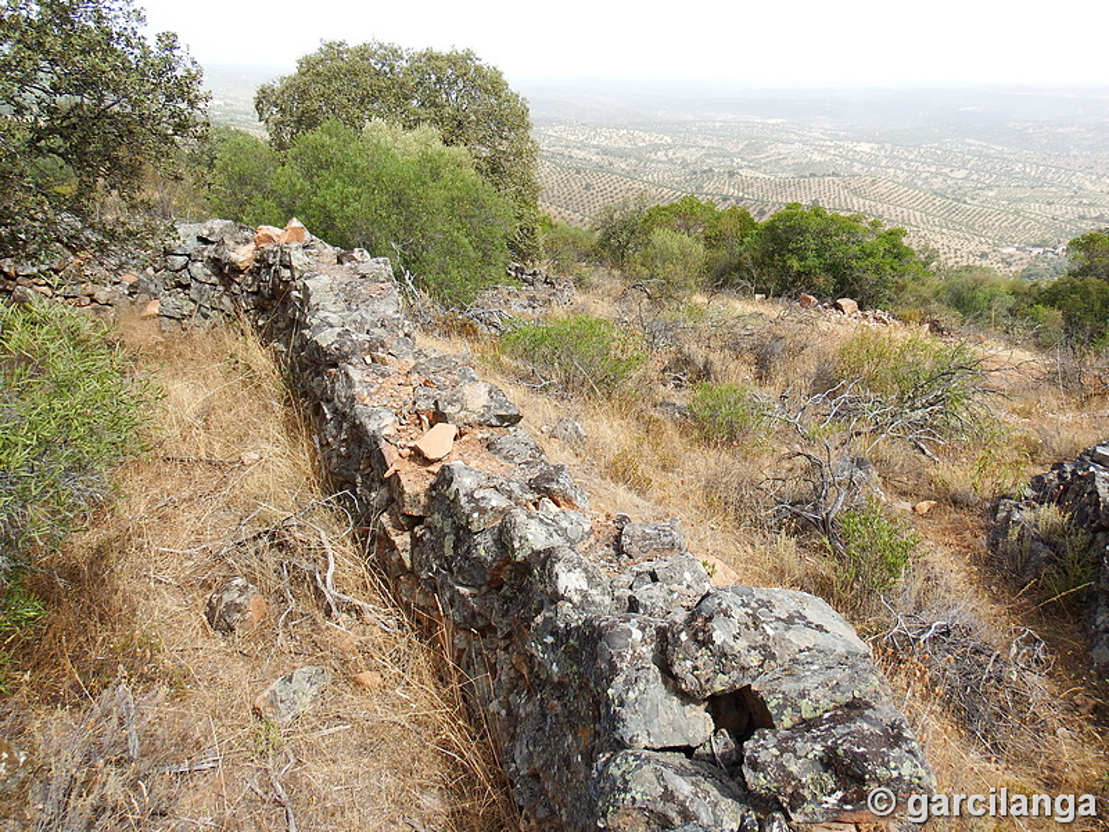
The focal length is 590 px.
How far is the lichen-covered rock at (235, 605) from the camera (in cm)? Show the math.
Edge pixels: (206, 606), (266, 606)
True span ≈ 30.3 cm
Span in the image = 266 - 206 = 60 px
Depth = focal length * true span / span in the image = 590 * 30.3 / 60 = 297.9 cm
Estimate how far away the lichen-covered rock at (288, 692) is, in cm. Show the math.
Edge pixels: (262, 718), (325, 667)
True span ≈ 36.7 cm
Span in the image = sqrt((325 - 262)^2 + (718 - 667)^2) = 81 px
Depth = focal length * true span / span in the image = 590 * 36.7 / 81 = 267.3 cm
